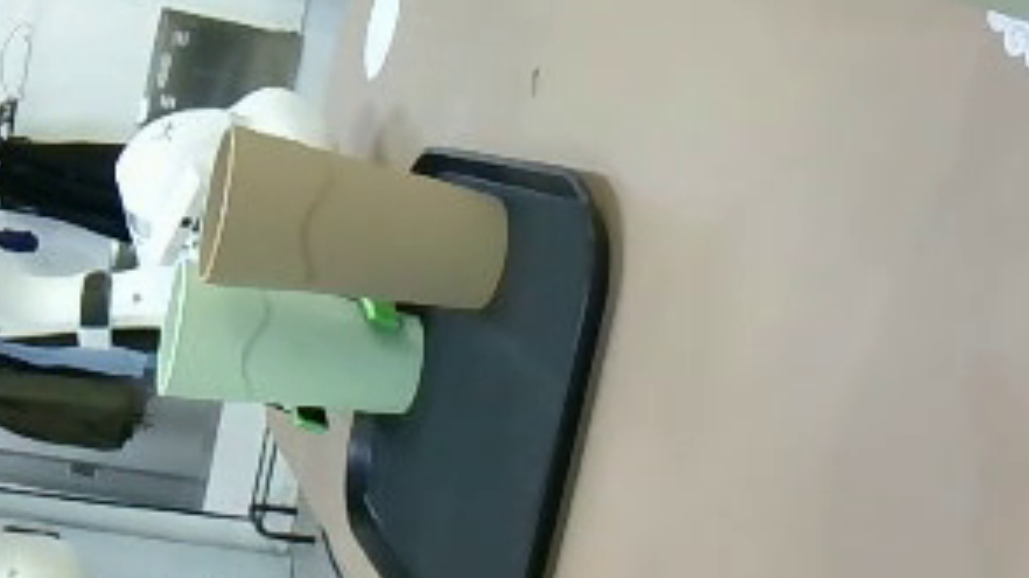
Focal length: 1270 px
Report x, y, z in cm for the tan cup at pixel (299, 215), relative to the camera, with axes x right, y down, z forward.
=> -8.6, -4.3, 63.9
